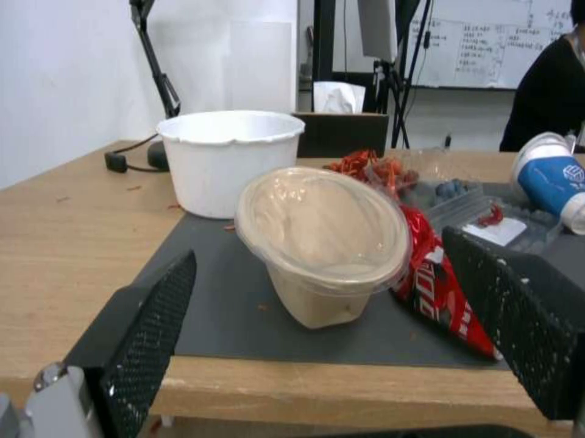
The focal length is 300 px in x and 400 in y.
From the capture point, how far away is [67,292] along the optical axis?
0.966 feet

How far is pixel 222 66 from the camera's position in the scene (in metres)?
0.759

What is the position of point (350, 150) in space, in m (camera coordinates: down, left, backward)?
(-0.126, -0.139, -0.708)

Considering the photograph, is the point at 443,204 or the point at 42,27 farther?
the point at 42,27

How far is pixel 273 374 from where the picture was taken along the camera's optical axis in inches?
8.40

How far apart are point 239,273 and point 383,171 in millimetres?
282

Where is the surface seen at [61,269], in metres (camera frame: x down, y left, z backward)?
(0.041, 0.253, -0.325)

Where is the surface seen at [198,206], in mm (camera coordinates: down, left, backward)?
(-15, 129, -414)

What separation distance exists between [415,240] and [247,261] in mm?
176

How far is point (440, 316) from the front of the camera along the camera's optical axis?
0.783ft

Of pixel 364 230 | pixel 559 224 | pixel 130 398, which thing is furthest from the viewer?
pixel 559 224

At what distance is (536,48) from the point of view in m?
2.368

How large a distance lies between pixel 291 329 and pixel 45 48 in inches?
35.20

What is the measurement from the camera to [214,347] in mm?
234

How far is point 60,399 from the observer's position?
62 millimetres

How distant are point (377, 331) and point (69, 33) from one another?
906 mm

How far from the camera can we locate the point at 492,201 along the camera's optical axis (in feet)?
1.517

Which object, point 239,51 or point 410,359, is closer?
point 410,359

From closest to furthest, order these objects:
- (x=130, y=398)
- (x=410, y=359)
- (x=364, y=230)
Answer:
(x=130, y=398)
(x=410, y=359)
(x=364, y=230)

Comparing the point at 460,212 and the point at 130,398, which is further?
the point at 460,212

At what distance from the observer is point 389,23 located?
3.838ft

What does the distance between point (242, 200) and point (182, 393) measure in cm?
13.2

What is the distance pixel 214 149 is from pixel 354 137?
1.371 ft
